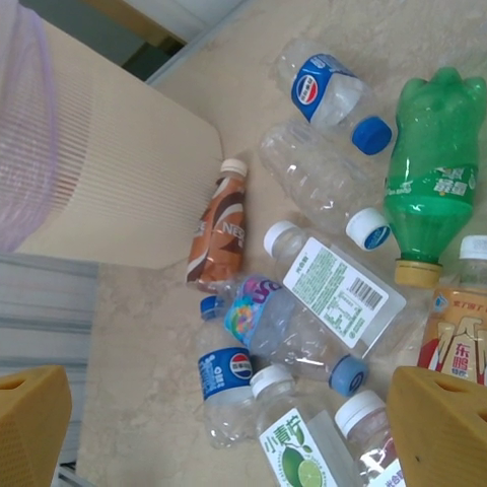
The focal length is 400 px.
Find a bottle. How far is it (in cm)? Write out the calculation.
Position in the image: (432, 183)
Edge pixels: (416, 286), (449, 67)
Size in the image = √((449 − 416)² + (286 − 67)²) = 221 px
Actual size ≈ 16.2 cm
Distance from the camera = focal length × actual size / size in the image = 400 × 16.2 / 221 = 29.3 cm
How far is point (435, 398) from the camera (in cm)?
7.4
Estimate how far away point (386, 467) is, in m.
0.274
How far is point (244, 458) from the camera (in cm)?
41.8
